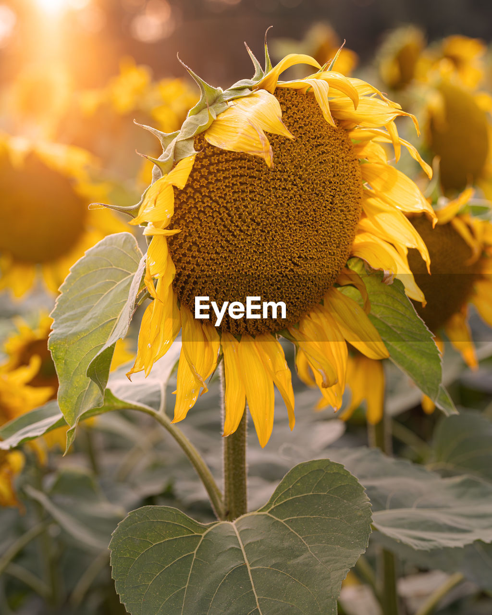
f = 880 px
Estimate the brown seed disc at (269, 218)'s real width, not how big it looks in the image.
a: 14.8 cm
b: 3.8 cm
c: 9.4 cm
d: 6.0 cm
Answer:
a: 14.8 cm
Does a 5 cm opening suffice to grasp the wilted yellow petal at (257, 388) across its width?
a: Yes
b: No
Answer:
a: Yes
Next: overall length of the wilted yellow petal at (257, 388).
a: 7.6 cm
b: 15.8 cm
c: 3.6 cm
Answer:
a: 7.6 cm
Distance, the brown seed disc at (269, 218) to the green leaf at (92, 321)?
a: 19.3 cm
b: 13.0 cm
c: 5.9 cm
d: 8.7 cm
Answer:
b: 13.0 cm
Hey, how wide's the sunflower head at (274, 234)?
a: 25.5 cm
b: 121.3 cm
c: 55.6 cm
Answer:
a: 25.5 cm
